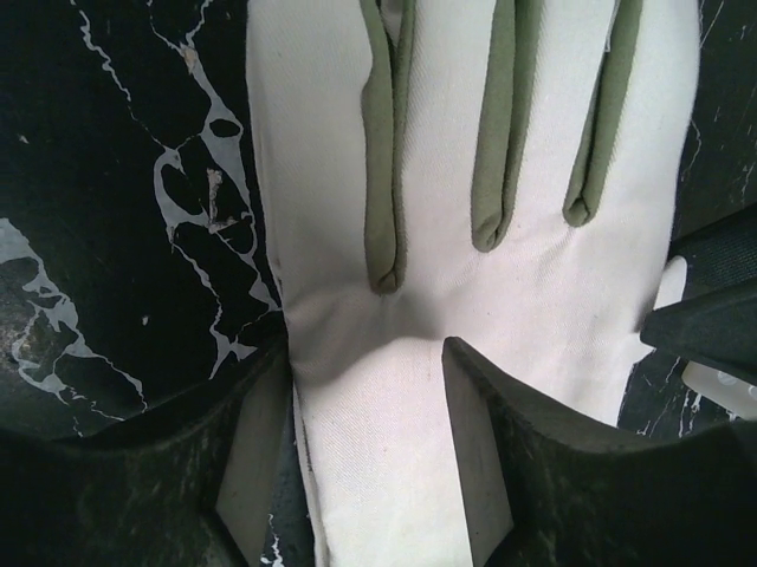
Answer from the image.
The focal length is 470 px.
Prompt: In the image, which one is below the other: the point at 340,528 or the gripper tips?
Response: The point at 340,528 appears below the gripper tips in the image.

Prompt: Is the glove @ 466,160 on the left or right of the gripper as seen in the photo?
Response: My answer: right.

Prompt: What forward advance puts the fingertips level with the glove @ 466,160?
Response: Still 30 millimeters.

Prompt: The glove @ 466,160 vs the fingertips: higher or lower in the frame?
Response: In the frame, the glove @ 466,160 appears higher than the fingertips.

